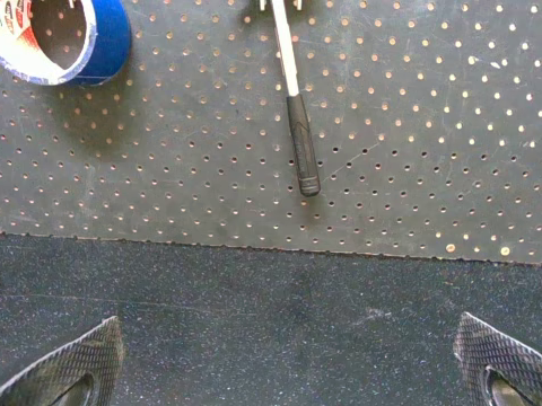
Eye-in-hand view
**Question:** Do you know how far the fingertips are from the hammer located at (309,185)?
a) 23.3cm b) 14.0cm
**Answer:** a

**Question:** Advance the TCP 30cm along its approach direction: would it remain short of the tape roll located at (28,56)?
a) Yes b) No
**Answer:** b

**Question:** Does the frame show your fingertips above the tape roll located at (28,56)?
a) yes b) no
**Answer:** b

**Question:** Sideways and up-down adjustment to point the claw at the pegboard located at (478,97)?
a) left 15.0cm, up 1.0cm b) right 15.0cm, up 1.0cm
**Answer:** b

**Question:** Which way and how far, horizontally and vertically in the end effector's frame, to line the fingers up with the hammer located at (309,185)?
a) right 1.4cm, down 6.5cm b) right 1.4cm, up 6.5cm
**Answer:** a

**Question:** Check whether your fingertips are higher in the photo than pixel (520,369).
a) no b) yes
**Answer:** b

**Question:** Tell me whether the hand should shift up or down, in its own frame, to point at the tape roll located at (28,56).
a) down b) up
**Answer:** b

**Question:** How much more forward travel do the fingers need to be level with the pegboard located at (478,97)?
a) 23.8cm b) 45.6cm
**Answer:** a

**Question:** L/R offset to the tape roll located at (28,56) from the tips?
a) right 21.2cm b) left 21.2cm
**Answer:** b

